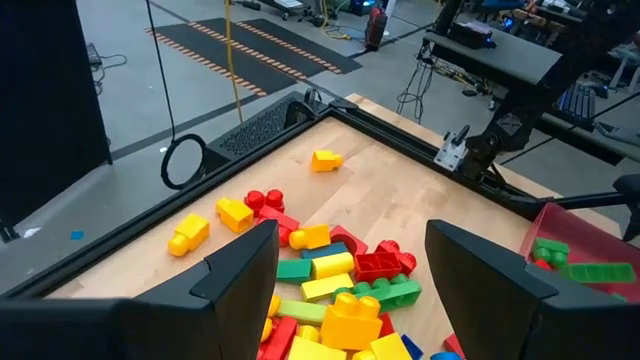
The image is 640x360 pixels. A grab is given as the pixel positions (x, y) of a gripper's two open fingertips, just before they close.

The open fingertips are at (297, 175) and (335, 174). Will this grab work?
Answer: No

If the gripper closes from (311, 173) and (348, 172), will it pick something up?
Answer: No

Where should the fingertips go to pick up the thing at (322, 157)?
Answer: [[307, 164], [344, 164]]

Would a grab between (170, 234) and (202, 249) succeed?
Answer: Yes

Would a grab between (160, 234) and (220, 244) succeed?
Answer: Yes

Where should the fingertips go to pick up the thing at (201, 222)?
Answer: [[172, 232], [203, 248]]

